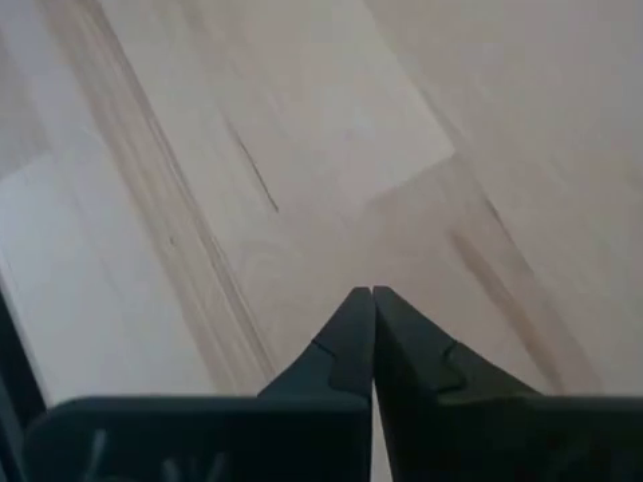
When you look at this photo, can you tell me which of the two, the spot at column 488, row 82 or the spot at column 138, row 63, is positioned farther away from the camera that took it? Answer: The spot at column 138, row 63
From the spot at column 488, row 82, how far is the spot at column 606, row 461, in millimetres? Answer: Roughly 145 mm
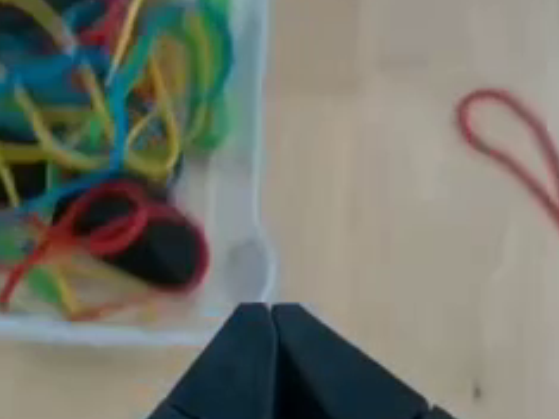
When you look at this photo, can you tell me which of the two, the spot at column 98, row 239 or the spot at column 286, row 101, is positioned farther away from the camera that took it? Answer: The spot at column 286, row 101
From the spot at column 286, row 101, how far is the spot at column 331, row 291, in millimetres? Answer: Roughly 79 mm
